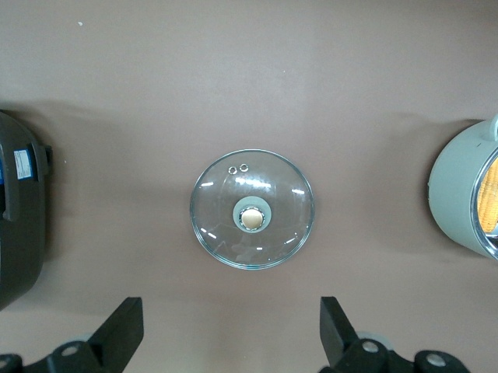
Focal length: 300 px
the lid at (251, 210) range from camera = 0.51 m
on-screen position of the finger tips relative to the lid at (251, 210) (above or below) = below
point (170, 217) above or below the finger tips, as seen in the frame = above
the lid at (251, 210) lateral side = right
